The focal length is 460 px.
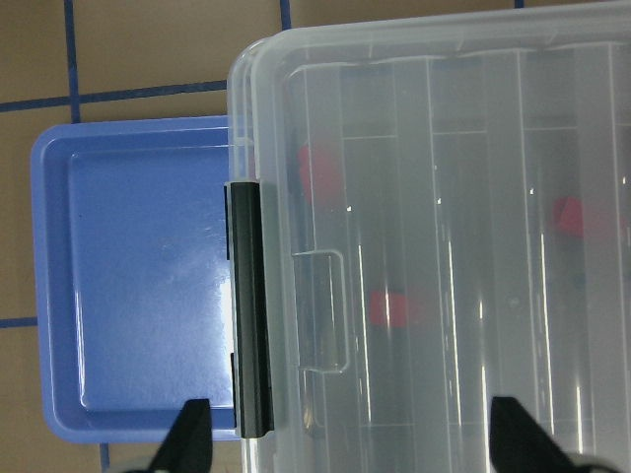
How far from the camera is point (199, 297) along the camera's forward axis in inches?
19.41

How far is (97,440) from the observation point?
0.48m

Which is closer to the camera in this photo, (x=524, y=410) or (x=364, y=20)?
(x=524, y=410)

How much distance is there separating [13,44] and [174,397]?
433 millimetres

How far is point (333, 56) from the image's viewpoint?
0.33m

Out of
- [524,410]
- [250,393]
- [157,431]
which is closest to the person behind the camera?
[524,410]

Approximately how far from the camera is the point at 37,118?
1.662 feet

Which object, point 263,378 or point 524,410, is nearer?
point 524,410

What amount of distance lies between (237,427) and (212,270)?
20.5cm

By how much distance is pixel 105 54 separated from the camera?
0.50m

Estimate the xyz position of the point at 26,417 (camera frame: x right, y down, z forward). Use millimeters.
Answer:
(-329, 203, 508)

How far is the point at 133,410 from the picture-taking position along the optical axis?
1.632 feet

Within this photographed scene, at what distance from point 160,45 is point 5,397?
1.409 feet

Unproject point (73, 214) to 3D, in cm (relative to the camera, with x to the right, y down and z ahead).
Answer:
(-27.0, -2.4, 49.9)

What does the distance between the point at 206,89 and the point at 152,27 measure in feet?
0.31

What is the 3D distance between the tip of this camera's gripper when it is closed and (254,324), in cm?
16.6

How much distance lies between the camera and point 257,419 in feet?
1.03

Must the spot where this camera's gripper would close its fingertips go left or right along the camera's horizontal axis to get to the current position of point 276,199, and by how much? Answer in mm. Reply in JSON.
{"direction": "left", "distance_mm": 43}

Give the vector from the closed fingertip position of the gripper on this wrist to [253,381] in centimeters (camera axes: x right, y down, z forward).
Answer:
(-5.7, 4.3, 15.6)

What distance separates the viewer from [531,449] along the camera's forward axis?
4.61 inches

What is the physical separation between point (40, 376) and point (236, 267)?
343 mm

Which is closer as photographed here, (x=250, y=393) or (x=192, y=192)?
(x=250, y=393)

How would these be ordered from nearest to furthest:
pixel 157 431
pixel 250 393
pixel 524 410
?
pixel 524 410 < pixel 250 393 < pixel 157 431

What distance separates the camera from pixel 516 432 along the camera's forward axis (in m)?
0.13

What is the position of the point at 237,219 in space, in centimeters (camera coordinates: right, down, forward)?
(-5.7, -1.2, 31.6)

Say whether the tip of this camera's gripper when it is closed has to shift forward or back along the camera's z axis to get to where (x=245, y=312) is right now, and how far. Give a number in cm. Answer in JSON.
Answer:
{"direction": "forward", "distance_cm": 15.5}

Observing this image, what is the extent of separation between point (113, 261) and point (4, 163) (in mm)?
169
